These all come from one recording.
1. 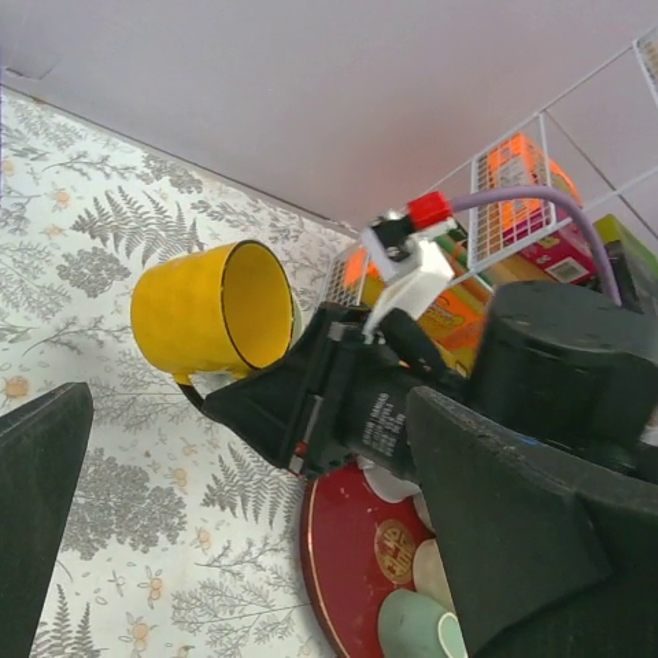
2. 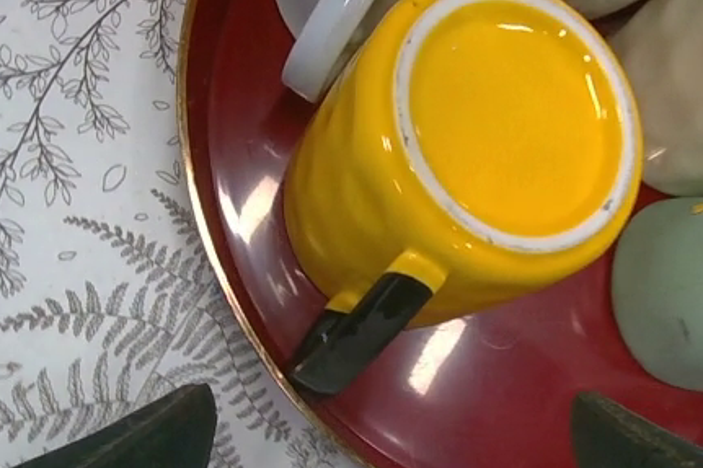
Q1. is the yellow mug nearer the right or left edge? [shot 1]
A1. Left.

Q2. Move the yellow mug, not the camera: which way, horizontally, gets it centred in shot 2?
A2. Left.

